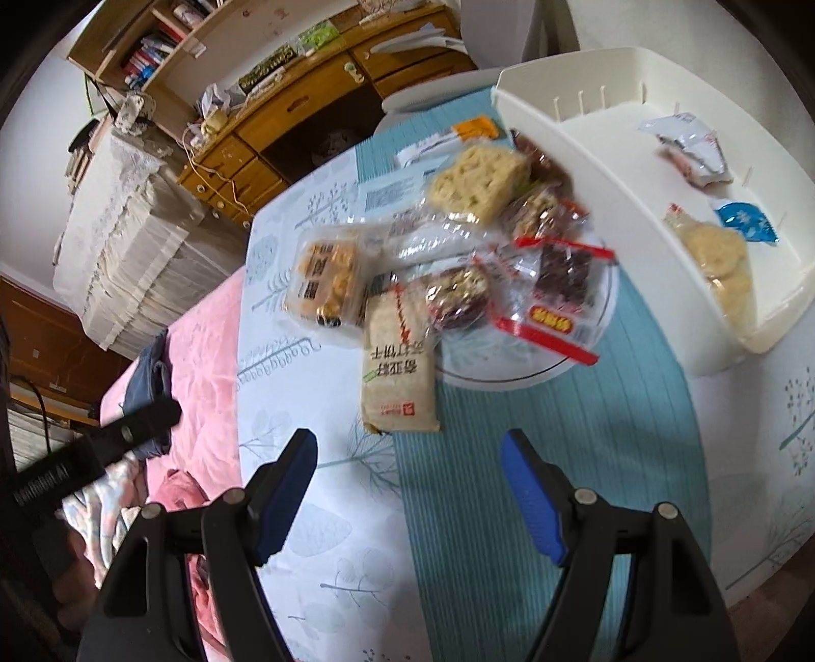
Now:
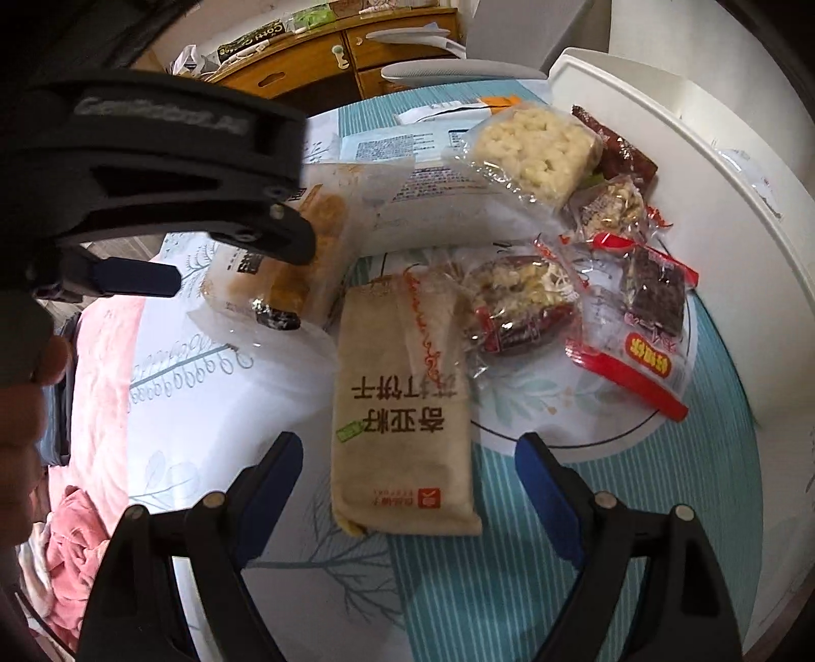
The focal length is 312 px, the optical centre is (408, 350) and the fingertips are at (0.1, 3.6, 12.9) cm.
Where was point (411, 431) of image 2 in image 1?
[400, 373]
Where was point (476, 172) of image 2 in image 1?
[428, 215]
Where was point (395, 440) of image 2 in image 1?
[391, 379]
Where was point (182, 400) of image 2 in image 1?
[277, 375]
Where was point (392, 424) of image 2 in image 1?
[391, 370]
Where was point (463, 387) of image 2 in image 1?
[427, 348]
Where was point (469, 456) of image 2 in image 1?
[432, 386]
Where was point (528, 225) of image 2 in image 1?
[473, 240]
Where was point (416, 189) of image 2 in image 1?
[402, 227]
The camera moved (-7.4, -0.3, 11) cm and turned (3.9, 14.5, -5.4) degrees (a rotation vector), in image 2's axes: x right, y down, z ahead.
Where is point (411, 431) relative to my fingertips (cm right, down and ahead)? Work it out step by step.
Match in image 1: (400, 373)
Lens distortion: small
Without the rotation = (400, 373) rotated by (-3.9, -14.5, 5.4) degrees = (315, 391)
Disparity in x = 315 - 411 = -96 px
Pixels from centre = 315 - 408 = -93 px
Depth = (focal length · move right - pixels from centre · move ahead) / disparity = (312 · (-7.4) - (-93) · 11) / (-96) = (-2308.8 - (-1023)) / (-96) = -1285.8 / (-96) = 13.4 cm
Right of the camera = (x - centre x) · depth / focal length = (411 - 408) · 13.4 / 312 = 0.1 cm
Down from the camera = (y - centre y) · depth / focal length = (431 - 350) · 13.4 / 312 = 3.5 cm
From the fingertips = (right, down, depth) - fingertips = (0.1, 3.5, 13.4) - (0.1, 3.6, 12.9) = (0.0, -0.1, 0.5) cm
Between the fingers? yes
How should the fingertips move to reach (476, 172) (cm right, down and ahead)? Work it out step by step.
Match in image 1: (428, 215)
Lens distortion: significant, but it mostly cancels in the depth
Without the rotation = (428, 215) rotated by (-3.9, -14.5, 5.4) degrees = (360, 237)
Disparity in x = 360 - 476 = -116 px
Pixels from centre = 360 - 408 = -48 px
Depth = (focal length · move right - pixels from centre · move ahead) / disparity = (312 · (-7.4) - (-48) · 11) / (-116) = (-2308.8 - (-528)) / (-116) = -1780.8 / (-116) = 15.4 cm
Right of the camera ≈ 3.8 cm
Down from the camera ≈ -10.2 cm
From the fingertips = (right, down, depth) - fingertips = (3.8, -10.2, 15.4) - (0.1, 3.6, 12.9) = (3.7, -13.8, 2.5) cm
Between the fingers? no
